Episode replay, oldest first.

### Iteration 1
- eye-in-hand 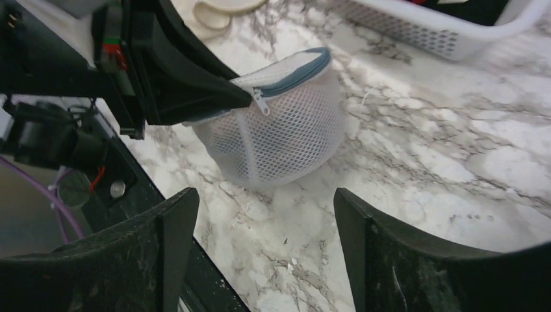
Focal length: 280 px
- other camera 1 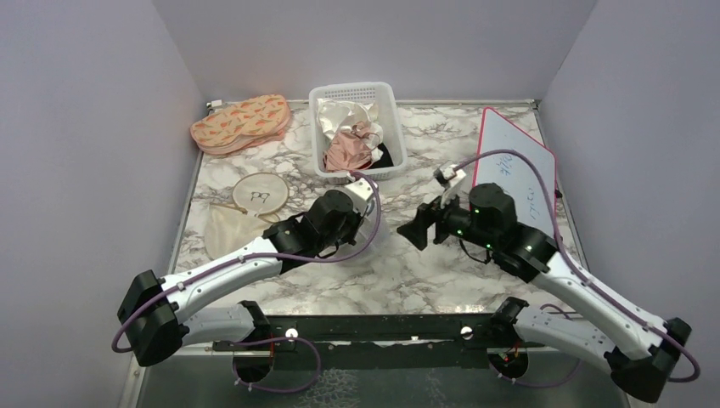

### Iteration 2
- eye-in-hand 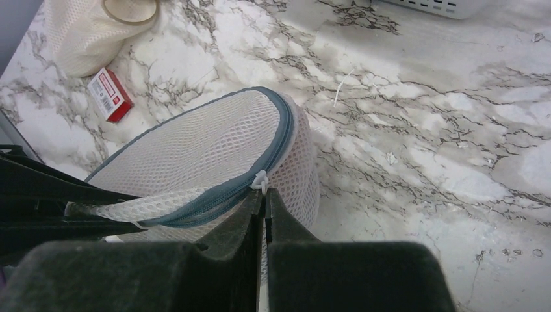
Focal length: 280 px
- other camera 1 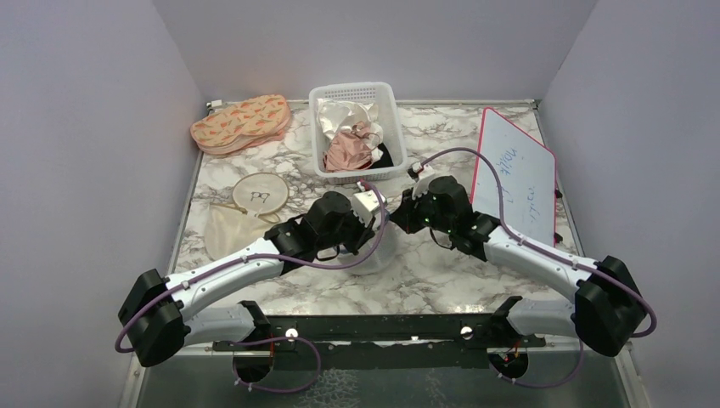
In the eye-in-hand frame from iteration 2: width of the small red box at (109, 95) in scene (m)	0.041
